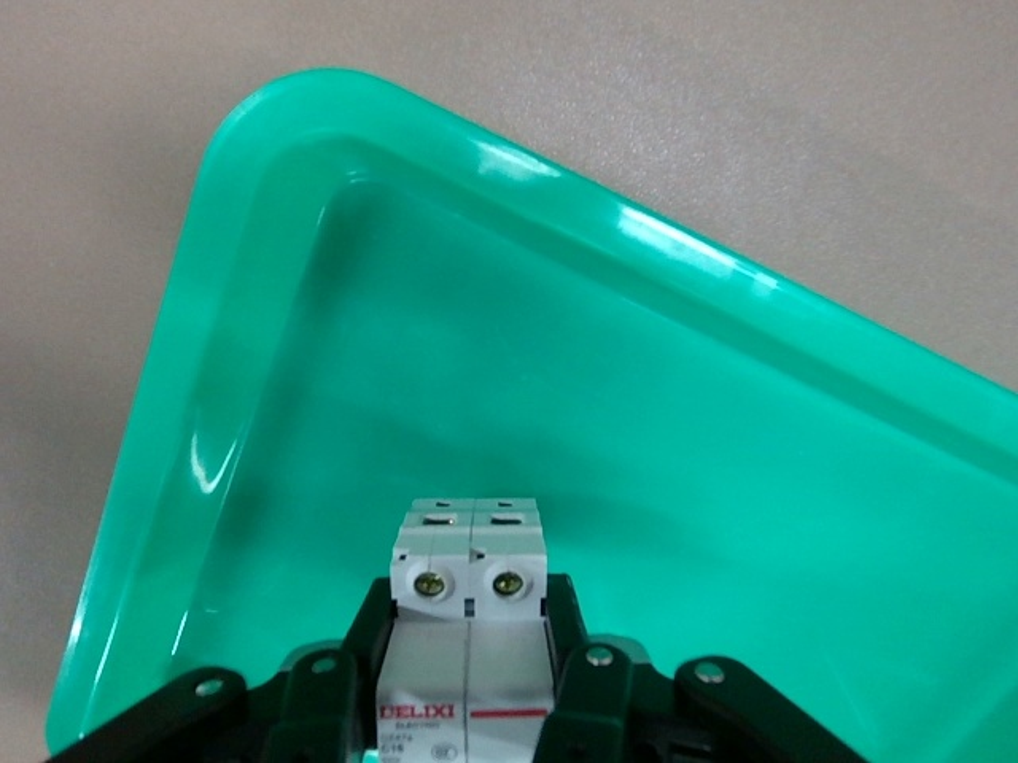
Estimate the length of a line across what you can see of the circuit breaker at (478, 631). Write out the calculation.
Physical size ≈ 3.5 cm
Opposite edges: (390, 631), (551, 631)
Size in the image = 551 − 390 = 161 px
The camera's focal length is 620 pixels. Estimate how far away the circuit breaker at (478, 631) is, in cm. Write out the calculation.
Distance from the camera = focal length × physical size / size in the image = 620 × 3.5 / 161 = 13.5 cm
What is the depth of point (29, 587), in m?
0.22
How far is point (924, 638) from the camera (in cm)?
21.5
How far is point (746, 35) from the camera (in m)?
0.16
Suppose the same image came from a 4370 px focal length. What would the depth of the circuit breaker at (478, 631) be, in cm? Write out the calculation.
Distance from the camera = focal length × physical size / size in the image = 4370 × 3.5 / 161 = 95.0 cm
